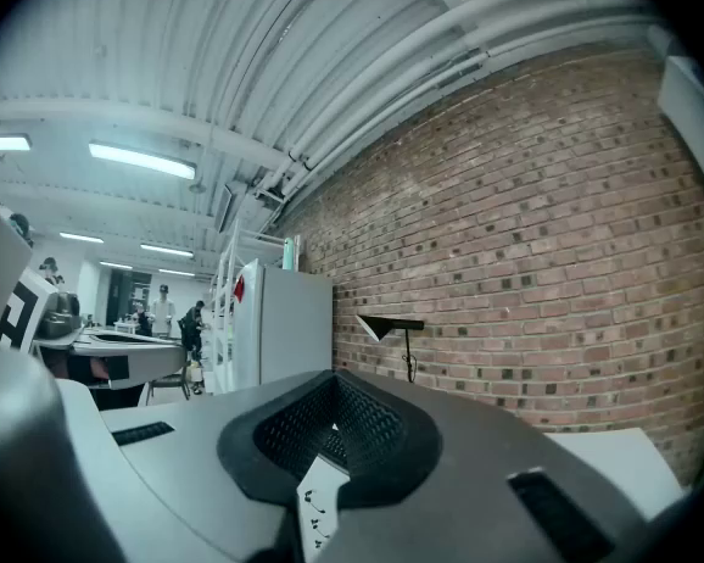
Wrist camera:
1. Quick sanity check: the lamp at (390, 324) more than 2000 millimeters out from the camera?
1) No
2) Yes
1
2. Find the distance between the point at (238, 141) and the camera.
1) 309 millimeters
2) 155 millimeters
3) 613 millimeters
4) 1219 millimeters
4
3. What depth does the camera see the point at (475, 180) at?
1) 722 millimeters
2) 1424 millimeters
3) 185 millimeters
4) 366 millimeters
1
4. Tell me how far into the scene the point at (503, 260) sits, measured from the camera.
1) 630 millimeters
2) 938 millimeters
1
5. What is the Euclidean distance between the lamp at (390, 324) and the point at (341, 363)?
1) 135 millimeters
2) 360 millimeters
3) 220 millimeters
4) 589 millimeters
4
